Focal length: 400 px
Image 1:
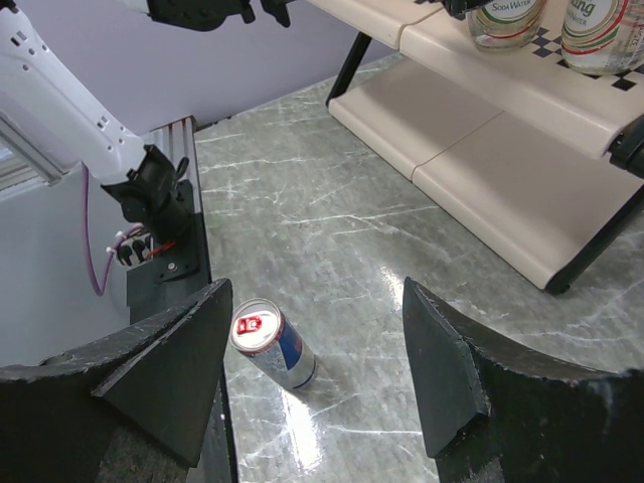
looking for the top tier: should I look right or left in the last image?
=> right
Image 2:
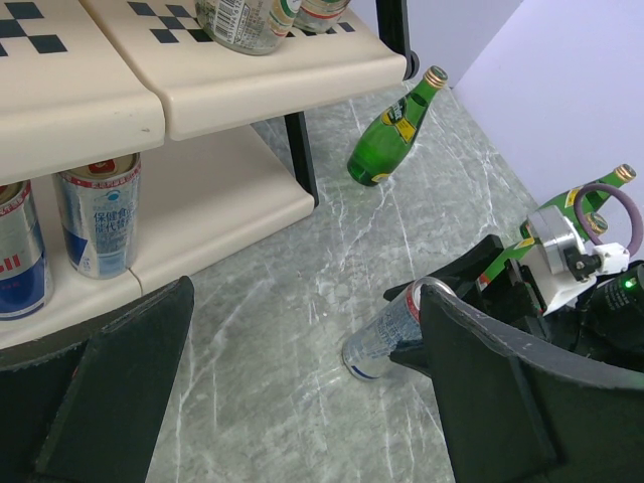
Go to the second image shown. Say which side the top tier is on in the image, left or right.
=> left
